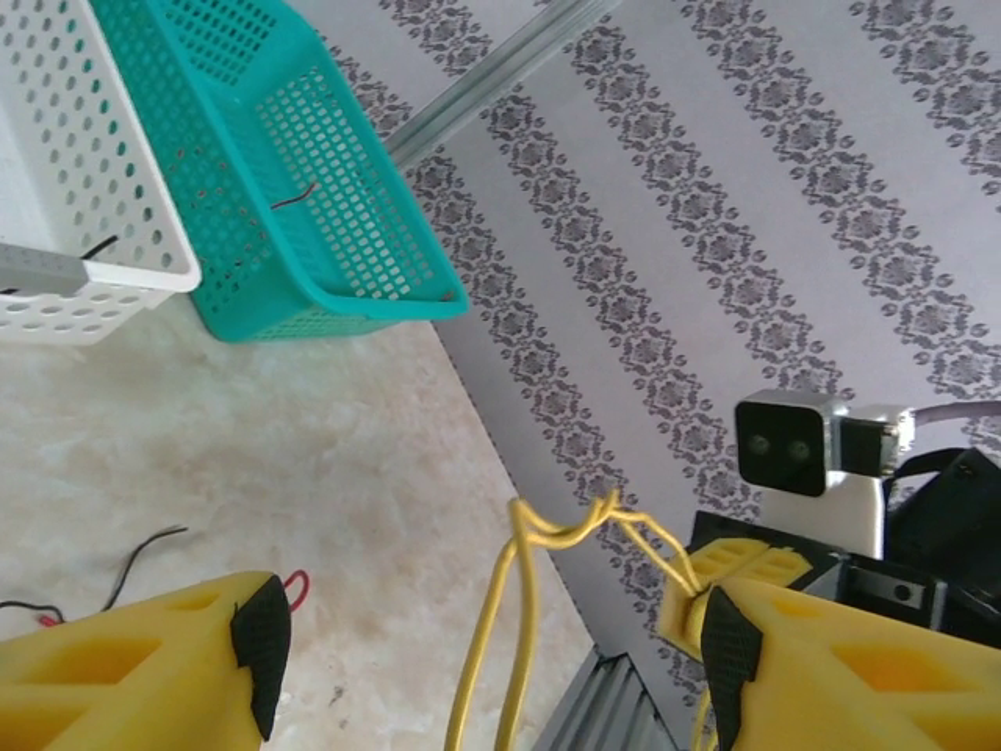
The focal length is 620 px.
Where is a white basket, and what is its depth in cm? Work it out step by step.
Pixel: (82, 183)
Endpoints: (100, 33), (100, 340)
Apparent size = 340 - 33 = 307 px
Real size ≈ 17.8 cm
Distance from the camera = focal length × real size / apparent size = 620 × 17.8 / 307 = 35.9 cm
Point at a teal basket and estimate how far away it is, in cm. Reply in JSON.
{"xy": [315, 243], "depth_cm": 60.5}
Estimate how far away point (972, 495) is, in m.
0.28
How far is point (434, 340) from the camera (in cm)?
74.9
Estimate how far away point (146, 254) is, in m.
0.33
